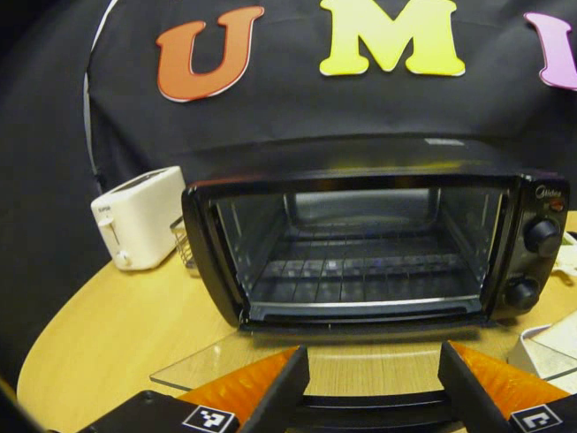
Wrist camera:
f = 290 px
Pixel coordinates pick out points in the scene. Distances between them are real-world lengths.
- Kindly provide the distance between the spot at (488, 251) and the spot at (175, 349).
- Approximately 387 mm.
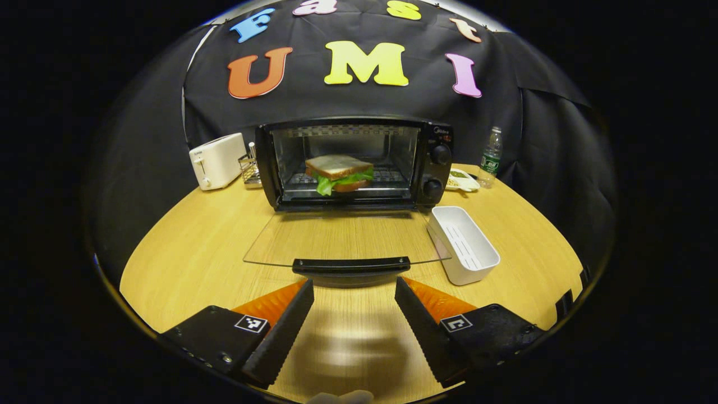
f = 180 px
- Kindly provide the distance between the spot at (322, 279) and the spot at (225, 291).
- Approximately 161 mm.
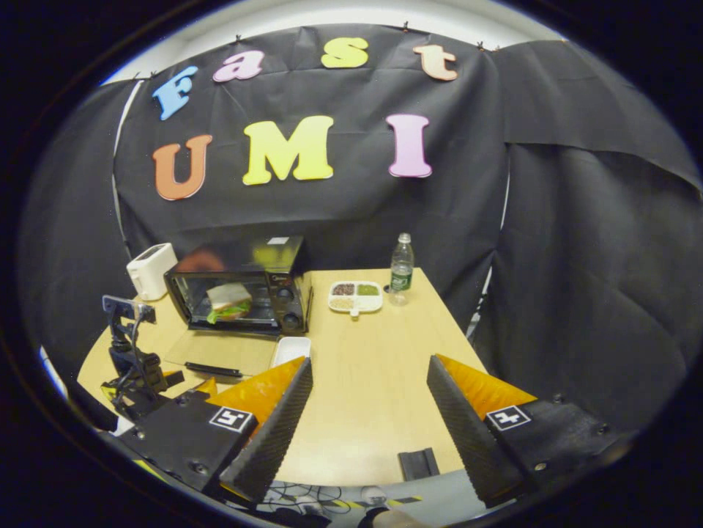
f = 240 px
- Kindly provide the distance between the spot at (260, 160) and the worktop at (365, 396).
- Approximately 923 mm.
